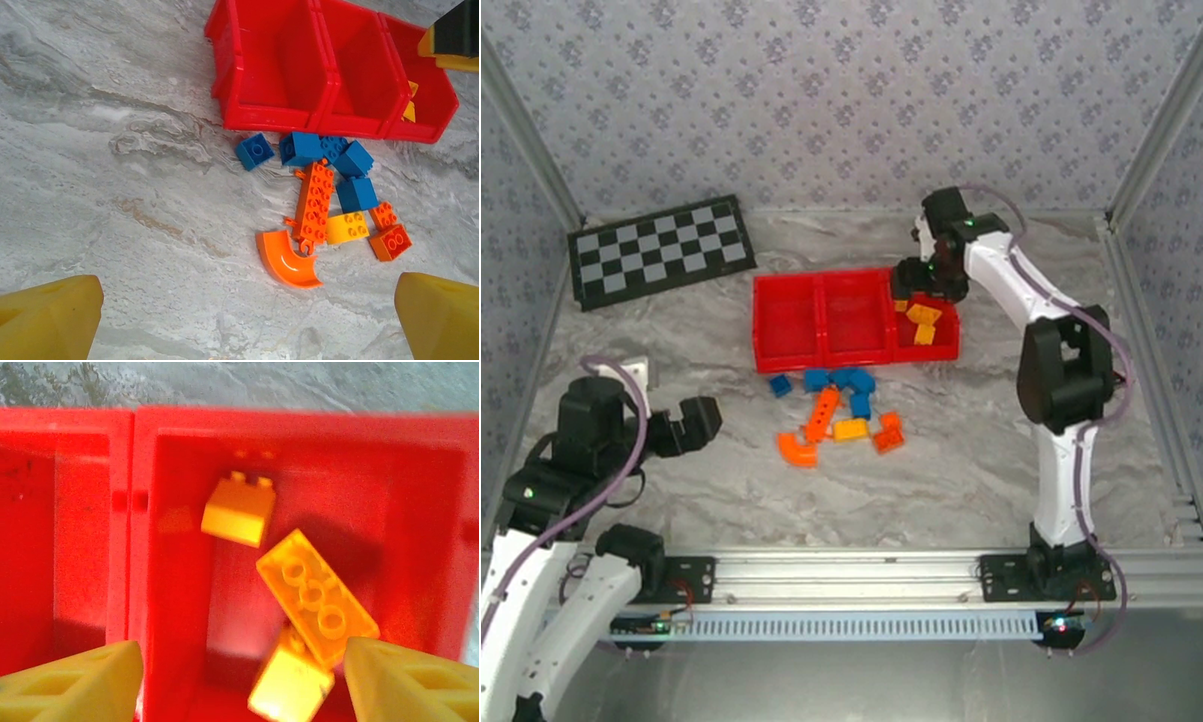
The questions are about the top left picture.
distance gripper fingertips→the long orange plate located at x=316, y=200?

26.6 centimeters

